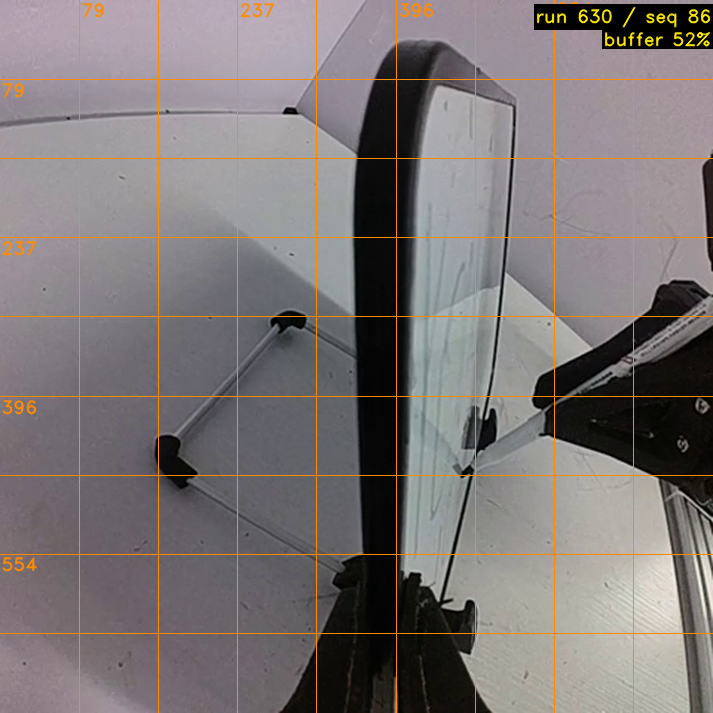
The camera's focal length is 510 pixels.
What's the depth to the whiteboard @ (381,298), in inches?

2.2 inches from the camera.

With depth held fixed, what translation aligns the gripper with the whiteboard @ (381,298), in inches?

Correction is 0.0 inches to the left and 2.7 inches up.

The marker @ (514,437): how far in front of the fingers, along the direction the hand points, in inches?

Around 4.0 inches forward.

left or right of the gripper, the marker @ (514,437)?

Pretty sure it's right.

